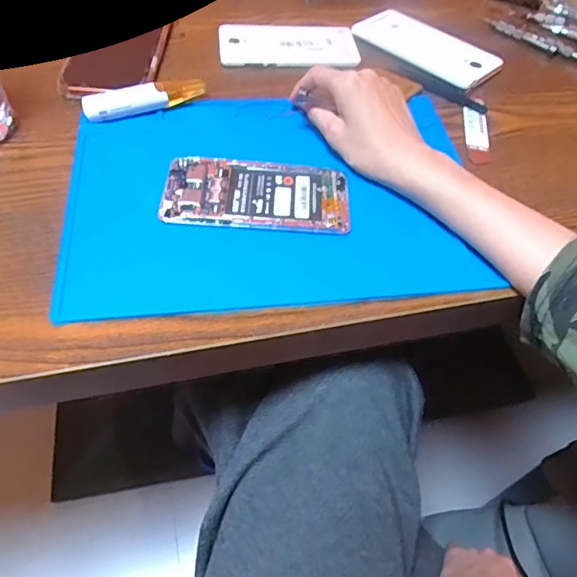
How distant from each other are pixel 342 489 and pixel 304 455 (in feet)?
0.122

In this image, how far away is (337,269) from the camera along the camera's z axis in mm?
374

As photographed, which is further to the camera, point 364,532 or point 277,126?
point 277,126

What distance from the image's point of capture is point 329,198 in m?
0.392

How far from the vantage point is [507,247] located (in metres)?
0.343

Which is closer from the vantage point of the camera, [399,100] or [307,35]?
[399,100]

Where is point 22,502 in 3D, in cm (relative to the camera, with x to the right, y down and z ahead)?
(-50.2, 40.3, 94.8)

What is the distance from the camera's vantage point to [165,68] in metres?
0.493

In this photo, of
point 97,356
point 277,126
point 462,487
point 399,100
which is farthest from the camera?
point 462,487

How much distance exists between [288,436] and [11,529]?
0.815 meters

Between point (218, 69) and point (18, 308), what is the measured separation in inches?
12.10

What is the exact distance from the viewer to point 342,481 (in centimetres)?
38.1

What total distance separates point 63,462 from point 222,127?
0.809 meters

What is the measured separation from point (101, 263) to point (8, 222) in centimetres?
8.5

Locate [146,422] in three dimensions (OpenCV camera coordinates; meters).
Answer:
(-0.278, 0.263, 0.987)

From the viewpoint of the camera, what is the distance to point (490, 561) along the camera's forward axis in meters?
0.467

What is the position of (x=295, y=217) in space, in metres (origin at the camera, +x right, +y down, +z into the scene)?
(0.005, -0.054, 0.379)

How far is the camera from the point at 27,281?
34.1 cm

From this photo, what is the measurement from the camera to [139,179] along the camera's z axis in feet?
1.315

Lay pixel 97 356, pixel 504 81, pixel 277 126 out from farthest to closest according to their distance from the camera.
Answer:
pixel 504 81, pixel 277 126, pixel 97 356

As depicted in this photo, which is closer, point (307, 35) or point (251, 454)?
point (251, 454)

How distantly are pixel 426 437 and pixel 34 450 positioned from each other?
773mm

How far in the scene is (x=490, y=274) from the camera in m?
0.366
